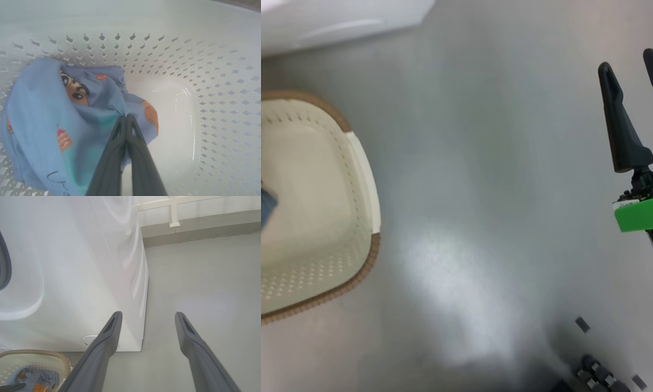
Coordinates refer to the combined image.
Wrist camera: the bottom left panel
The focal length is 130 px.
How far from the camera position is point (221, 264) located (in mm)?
648

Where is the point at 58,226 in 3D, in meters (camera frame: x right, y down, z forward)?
(-0.085, -0.079, 0.172)

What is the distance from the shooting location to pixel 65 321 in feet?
1.107

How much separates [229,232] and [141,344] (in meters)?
0.899

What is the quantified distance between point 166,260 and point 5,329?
0.776 metres

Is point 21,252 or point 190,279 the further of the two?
point 190,279

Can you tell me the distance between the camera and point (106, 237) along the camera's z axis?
9.52 inches

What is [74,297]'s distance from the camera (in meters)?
0.261

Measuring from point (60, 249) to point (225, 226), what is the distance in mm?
983

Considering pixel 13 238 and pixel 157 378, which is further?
pixel 157 378

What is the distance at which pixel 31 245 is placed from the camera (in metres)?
0.218

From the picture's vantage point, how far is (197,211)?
96.9 cm

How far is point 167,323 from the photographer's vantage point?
0.495 metres

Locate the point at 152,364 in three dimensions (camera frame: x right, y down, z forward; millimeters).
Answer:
(69, 223, 401)

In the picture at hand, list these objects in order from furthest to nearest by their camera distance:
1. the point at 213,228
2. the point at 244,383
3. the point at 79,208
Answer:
the point at 213,228 → the point at 244,383 → the point at 79,208

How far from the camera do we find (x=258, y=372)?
0.968 ft

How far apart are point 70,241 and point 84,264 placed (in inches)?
1.27
